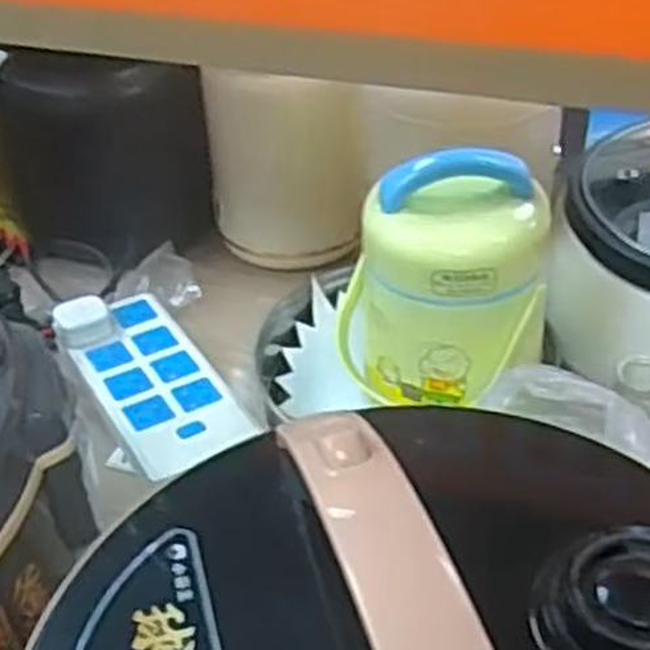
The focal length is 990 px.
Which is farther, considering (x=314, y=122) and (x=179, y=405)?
(x=314, y=122)

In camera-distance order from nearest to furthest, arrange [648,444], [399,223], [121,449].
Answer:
[648,444]
[399,223]
[121,449]

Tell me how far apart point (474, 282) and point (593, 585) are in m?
0.330

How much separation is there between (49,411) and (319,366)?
361 millimetres

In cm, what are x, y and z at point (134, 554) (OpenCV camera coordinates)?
(-7.2, 8.6, 37.0)

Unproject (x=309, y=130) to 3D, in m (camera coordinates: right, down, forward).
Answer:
(-0.014, -0.170, 0.880)

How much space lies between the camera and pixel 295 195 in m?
0.929

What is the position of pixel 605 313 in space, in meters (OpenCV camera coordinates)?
(0.216, -0.009, 0.762)

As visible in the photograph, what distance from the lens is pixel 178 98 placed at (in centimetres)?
89.6

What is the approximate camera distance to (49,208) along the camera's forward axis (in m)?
0.992

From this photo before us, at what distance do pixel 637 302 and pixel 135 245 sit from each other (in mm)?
467

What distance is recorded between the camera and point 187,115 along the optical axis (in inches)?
35.73

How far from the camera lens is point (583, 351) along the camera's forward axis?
77.8cm

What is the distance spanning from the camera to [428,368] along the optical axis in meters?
0.691

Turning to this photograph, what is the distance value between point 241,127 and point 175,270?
14.7 cm

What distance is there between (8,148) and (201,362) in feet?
1.042

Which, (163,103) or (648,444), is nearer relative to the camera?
(648,444)

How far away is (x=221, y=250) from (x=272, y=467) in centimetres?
62.5

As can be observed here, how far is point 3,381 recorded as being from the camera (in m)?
0.482

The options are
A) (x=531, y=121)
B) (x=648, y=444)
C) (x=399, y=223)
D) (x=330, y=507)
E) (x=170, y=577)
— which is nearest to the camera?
(x=330, y=507)

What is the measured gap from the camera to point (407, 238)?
2.186 feet

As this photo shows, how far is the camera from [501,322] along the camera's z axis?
66.8 cm

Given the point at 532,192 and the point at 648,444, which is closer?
the point at 648,444
